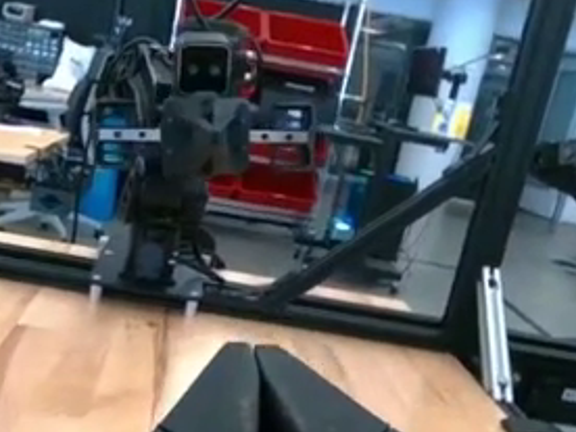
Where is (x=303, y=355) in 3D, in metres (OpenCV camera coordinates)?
(0.014, 0.142, 0.687)

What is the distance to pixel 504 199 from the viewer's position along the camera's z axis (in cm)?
75.9

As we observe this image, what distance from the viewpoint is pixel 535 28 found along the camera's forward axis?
0.716m

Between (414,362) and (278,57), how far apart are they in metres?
3.706

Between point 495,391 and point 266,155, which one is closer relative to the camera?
point 266,155

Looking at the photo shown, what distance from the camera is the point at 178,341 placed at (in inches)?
25.56

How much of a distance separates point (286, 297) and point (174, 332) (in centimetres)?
14.9

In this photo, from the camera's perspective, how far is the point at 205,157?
53.0 cm

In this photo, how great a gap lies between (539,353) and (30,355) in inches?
22.22

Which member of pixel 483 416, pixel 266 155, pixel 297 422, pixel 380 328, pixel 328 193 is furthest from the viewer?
pixel 328 193

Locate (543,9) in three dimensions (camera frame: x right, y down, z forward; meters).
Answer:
(0.244, -0.199, 0.711)

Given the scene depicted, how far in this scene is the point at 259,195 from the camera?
4.225 metres

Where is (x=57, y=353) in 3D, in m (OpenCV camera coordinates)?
(-0.201, 0.120, 0.562)

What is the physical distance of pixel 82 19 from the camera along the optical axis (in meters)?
4.431

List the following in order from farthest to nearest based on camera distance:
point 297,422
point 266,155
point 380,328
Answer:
point 380,328, point 266,155, point 297,422

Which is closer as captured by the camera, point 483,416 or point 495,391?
point 483,416

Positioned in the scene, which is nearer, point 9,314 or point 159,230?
point 9,314

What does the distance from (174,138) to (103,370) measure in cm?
20.3

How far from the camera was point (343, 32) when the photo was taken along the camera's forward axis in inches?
168.09

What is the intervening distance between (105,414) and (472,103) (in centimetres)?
393.5

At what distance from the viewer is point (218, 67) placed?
57.1 cm

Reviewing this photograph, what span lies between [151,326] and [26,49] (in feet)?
13.817

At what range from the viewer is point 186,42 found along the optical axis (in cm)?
55.9
